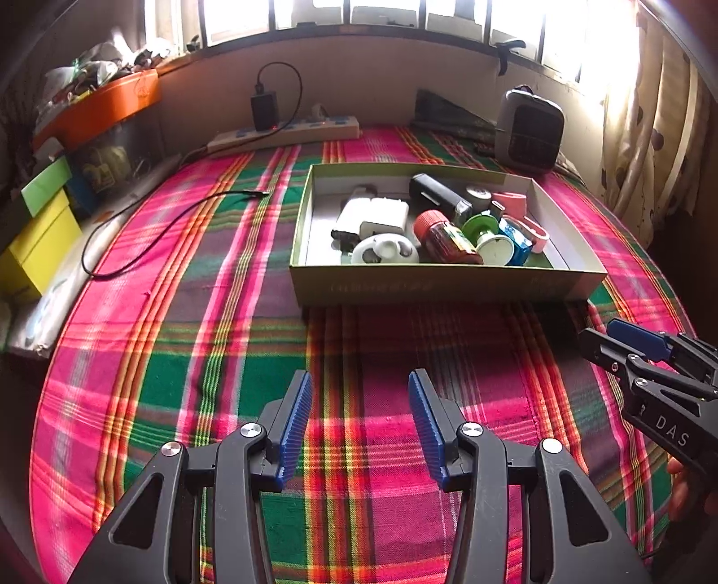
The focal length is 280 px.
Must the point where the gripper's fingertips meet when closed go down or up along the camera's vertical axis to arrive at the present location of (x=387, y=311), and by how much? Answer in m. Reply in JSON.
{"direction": "up", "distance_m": 0.032}

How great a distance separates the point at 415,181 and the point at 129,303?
277 mm

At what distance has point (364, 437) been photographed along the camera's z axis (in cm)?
12.5

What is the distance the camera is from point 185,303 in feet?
0.579

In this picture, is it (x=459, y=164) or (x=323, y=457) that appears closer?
(x=323, y=457)

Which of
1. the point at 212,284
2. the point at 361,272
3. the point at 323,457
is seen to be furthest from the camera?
the point at 212,284

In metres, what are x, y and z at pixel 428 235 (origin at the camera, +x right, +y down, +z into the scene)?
(0.048, -0.049, 0.182)

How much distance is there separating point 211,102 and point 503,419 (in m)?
0.638

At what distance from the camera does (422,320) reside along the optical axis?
168 millimetres

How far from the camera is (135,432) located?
11.4 centimetres

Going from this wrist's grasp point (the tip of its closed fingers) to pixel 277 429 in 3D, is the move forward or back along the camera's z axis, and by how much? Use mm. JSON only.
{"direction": "back", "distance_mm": 52}

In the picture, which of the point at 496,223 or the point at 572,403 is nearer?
the point at 572,403

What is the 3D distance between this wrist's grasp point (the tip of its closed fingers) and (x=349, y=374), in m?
0.016

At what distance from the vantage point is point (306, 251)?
19.8 cm

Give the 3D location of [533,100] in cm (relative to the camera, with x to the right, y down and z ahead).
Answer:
(25.6, -29.9, 25.8)

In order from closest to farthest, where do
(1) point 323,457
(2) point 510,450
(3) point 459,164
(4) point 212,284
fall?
(2) point 510,450, (1) point 323,457, (4) point 212,284, (3) point 459,164

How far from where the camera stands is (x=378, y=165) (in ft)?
0.779

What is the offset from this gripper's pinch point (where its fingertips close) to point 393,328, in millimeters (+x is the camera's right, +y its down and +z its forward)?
(21, -21, 34)

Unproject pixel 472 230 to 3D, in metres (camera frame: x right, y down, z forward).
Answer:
(0.087, -0.057, 0.193)

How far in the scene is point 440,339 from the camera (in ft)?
0.525

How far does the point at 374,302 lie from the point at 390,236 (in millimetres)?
48

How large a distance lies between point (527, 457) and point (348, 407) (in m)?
0.091

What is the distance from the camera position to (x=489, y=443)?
0.227 ft

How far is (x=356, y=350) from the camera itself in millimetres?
155

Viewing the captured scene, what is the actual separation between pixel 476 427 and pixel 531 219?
264mm

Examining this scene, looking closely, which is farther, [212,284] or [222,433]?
[212,284]

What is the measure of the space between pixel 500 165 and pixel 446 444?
0.438 metres
